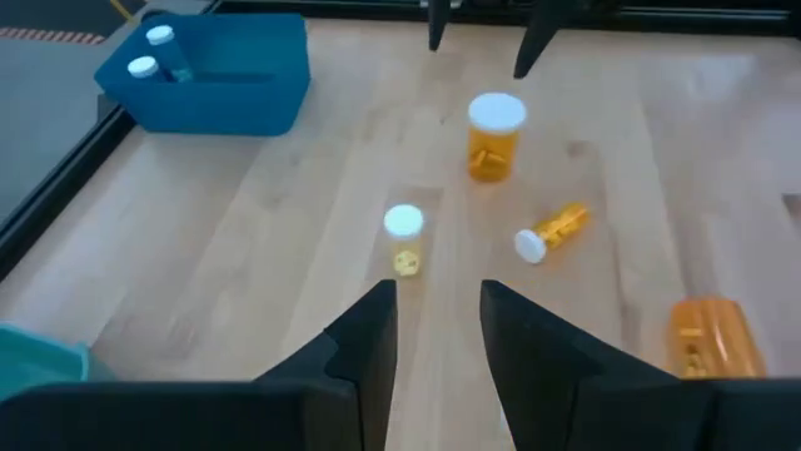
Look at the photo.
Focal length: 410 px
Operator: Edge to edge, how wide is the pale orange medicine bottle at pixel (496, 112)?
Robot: It's about 39 mm across.
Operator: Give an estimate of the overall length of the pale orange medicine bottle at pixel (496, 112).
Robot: Around 74 mm, longest side.
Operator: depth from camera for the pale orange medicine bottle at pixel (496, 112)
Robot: It's roughly 321 mm from the lens.
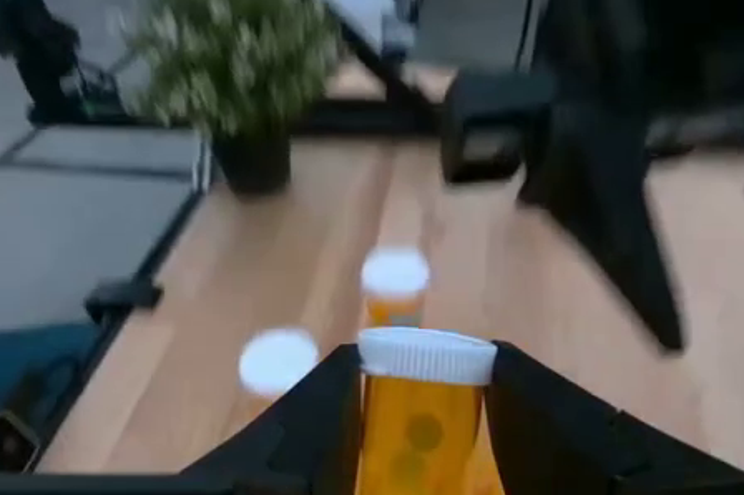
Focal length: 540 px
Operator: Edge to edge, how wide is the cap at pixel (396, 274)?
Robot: It's about 44 mm across.
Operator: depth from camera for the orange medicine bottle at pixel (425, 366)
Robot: It's roughly 94 mm from the lens.
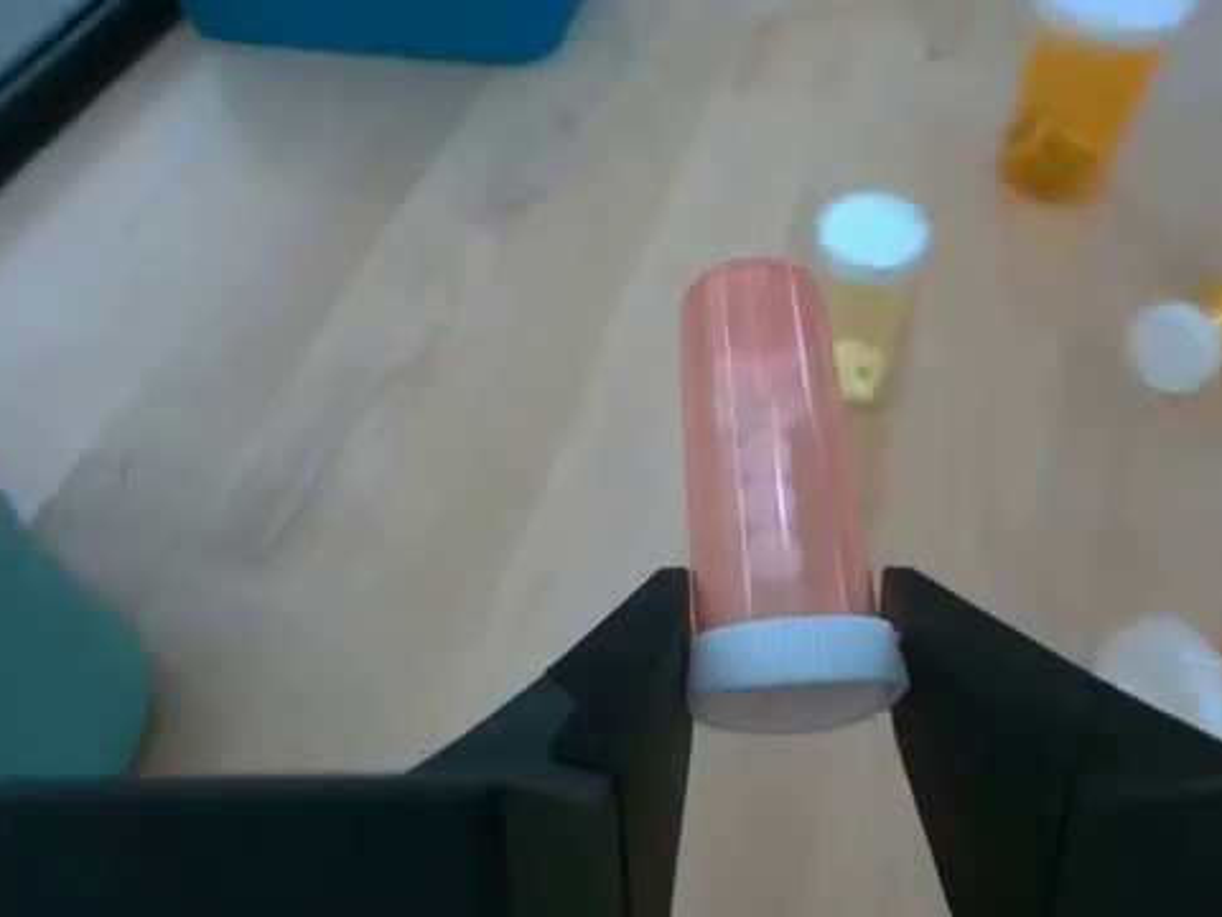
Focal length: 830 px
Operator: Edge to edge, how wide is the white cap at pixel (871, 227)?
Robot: It's about 27 mm across.
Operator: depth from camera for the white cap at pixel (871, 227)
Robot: It's roughly 199 mm from the lens.
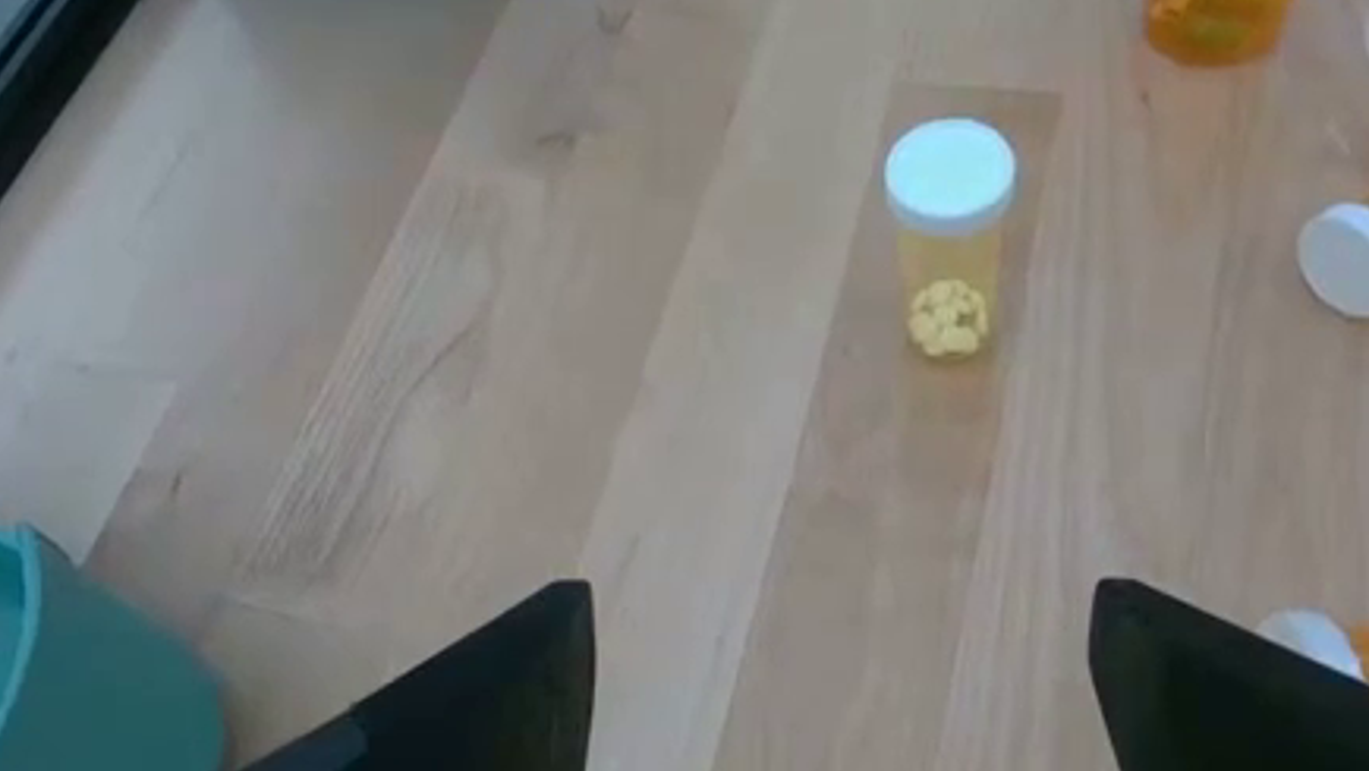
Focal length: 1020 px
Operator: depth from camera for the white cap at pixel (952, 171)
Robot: It's roughly 208 mm from the lens.
